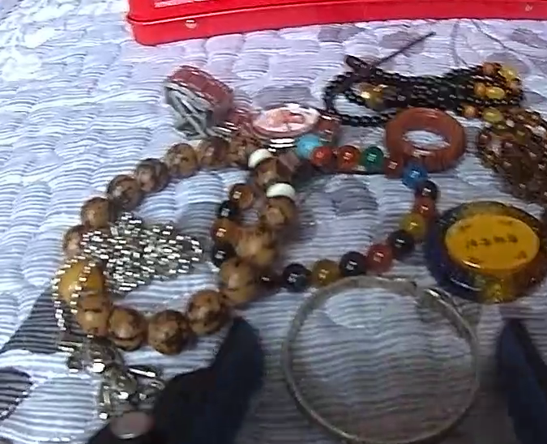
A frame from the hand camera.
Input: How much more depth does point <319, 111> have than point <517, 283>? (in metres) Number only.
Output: 0.057
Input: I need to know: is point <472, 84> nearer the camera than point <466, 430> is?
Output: No.
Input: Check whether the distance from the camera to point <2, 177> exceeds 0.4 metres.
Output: No.
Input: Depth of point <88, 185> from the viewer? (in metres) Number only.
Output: 0.169
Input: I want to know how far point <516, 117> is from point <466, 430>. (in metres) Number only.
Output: 0.117
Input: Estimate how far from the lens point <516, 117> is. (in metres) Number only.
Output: 0.165
